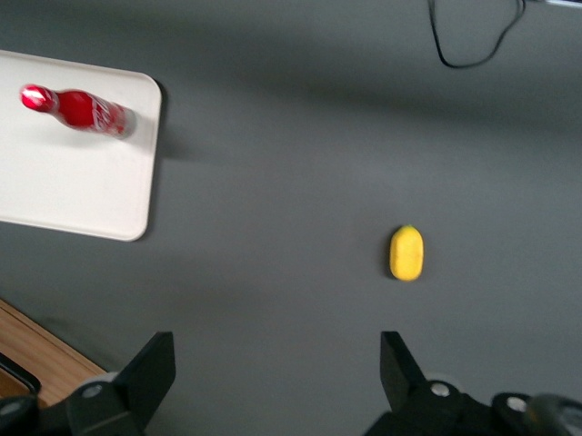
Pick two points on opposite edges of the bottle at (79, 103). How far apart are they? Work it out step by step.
Actual span ≈ 4.8 cm
Edges: (70, 126), (84, 91)
Span in pixels = √((84 − 70)² + (126 − 91)²) = 38 px
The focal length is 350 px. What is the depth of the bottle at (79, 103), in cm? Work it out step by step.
Depth = focal length × actual span / span in pixels = 350 × 4.8 / 38 = 44.2 cm
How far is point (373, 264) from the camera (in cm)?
58.3
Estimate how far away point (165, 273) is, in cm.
58.6
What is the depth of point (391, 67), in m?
0.548
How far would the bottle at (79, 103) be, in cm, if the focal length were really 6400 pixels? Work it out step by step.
Depth = focal length × actual span / span in pixels = 6400 × 4.8 / 38 = 808.4 cm
